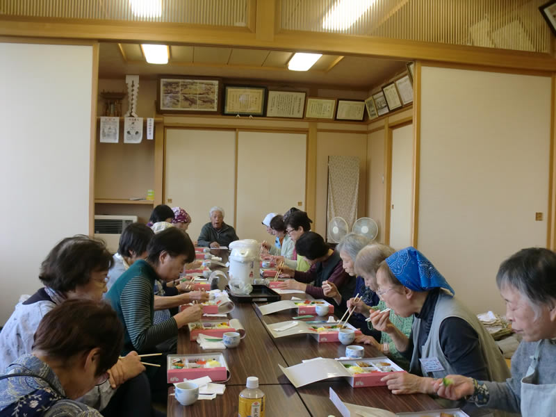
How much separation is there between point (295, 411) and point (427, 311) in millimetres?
662

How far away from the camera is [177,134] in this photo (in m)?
6.76

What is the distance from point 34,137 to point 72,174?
0.43m

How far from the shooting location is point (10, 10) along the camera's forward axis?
12.6ft

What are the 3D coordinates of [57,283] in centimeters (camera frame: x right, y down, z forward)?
(-81, 28, 173)

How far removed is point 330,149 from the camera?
23.5 feet

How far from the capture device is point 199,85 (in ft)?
21.6

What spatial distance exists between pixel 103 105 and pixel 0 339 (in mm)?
5526

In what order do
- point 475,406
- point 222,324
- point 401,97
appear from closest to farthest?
1. point 475,406
2. point 222,324
3. point 401,97

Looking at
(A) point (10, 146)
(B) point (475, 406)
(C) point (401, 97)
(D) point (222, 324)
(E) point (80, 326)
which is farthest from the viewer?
(C) point (401, 97)

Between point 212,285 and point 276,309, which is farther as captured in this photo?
point 212,285

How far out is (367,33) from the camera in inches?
164

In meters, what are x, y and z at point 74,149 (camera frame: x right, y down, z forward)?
(-1.71, -0.50, 3.94)

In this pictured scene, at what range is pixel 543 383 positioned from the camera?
1.33 metres

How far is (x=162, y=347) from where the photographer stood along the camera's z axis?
2525 millimetres

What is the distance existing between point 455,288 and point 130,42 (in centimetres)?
366

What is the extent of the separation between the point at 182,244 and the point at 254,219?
15.4 ft

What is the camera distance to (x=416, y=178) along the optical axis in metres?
4.36

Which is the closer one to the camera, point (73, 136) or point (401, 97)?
point (73, 136)

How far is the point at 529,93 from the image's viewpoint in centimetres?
459

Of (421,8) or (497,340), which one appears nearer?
(497,340)

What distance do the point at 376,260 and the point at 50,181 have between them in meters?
2.97

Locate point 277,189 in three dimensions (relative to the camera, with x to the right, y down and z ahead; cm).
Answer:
(-1, -28, 700)
